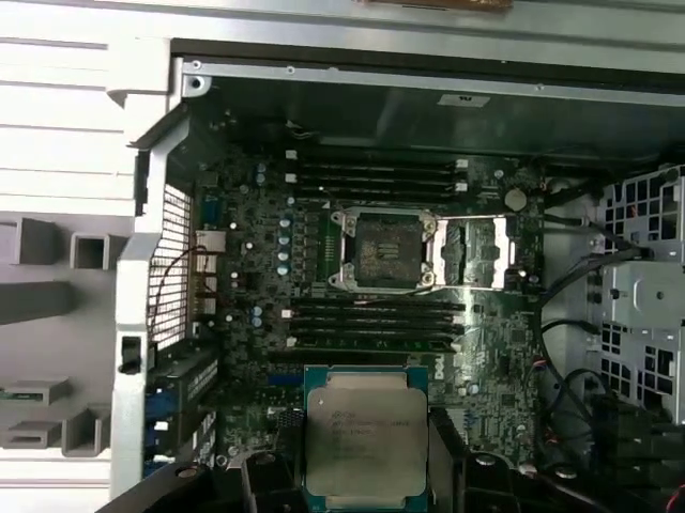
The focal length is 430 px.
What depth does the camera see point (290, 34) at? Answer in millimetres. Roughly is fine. About 399 millimeters from the camera.
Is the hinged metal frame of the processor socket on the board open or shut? The socket's metal frame is open, swung out to the side.
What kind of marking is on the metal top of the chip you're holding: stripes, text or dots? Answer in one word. Text
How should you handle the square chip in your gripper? Hold it gently by its edges and avoid touching the contacts on its underside.
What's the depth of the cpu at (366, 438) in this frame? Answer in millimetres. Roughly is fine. The cpu at (366, 438) sits about 149 millimeters away.
